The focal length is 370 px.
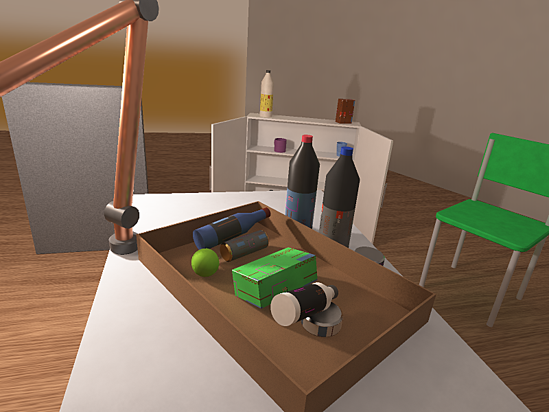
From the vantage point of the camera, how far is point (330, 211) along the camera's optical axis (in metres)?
0.971

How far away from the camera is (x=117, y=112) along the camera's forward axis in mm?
1958

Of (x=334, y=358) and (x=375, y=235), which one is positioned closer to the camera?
(x=334, y=358)

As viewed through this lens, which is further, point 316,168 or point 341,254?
point 316,168

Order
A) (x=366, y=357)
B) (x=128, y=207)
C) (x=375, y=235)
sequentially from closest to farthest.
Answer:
(x=366, y=357)
(x=128, y=207)
(x=375, y=235)

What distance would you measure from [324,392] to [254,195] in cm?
92.9

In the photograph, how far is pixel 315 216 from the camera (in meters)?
1.292

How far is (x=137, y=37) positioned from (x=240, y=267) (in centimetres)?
58.5

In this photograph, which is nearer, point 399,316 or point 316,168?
point 399,316

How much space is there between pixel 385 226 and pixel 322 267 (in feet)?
6.446

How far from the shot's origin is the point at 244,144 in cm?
267.3

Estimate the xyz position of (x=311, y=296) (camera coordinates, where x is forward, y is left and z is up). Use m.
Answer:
(0.706, -0.070, -0.173)

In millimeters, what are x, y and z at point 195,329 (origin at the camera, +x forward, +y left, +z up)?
(751, 159, -251)

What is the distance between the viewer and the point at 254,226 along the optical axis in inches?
46.53

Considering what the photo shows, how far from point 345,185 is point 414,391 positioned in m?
0.476

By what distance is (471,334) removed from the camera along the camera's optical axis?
1.785m

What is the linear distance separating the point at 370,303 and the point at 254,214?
1.292ft

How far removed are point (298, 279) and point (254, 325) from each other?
147mm

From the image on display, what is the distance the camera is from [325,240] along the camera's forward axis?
3.277ft

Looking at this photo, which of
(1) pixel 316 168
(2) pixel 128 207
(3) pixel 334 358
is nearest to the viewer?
(3) pixel 334 358

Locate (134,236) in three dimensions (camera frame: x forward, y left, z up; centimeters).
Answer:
(101.1, 38.2, -8.3)

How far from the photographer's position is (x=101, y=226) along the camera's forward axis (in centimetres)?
218.6

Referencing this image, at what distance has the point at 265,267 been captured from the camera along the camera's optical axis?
32.95 inches
